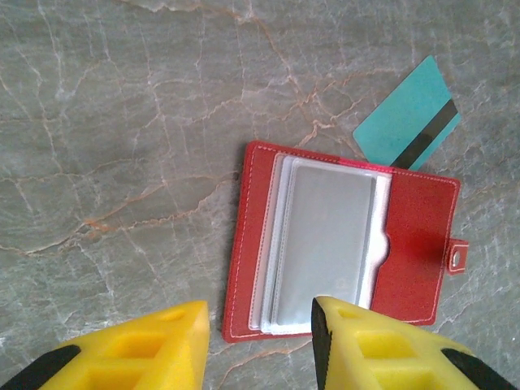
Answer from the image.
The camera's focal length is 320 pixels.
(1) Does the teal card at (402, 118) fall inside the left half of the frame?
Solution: no
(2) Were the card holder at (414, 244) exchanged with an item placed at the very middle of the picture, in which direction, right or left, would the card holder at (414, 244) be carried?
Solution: left
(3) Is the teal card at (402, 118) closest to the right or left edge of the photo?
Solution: right
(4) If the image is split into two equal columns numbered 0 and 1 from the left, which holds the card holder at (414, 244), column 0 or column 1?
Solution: column 1
